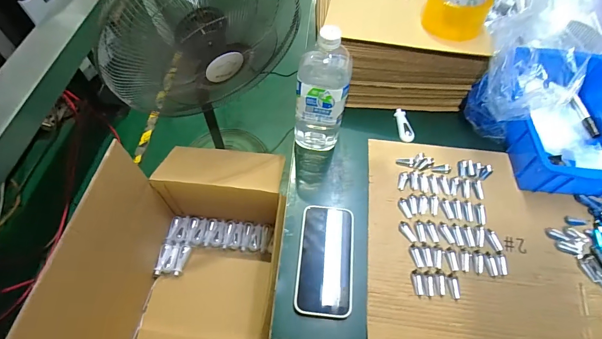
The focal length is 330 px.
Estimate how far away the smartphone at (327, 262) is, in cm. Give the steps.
Edges: (332, 207), (320, 316)
Actual size across the view ≈ 16.7 cm
Size in pixels = √((332 - 320)² + (316 - 207)²) = 110 px
Distance = focal length · actual size / size in pixels = 330 · 16.7 / 110 = 50.1 cm
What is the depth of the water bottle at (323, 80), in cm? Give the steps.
Edges: (335, 25), (310, 150)
Actual size across the view ≈ 21.0 cm
Size in pixels = √((335 - 310)² + (150 - 25)²) = 127 px
Distance = focal length · actual size / size in pixels = 330 · 21.0 / 127 = 54.6 cm
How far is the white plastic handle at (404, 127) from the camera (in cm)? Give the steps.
Edges: (397, 108), (409, 142)
Actual size across the view ≈ 7.1 cm
Size in pixels = √((409 - 397)² + (142 - 108)²) = 36 px
Distance = focal length · actual size / size in pixels = 330 · 7.1 / 36 = 65.1 cm
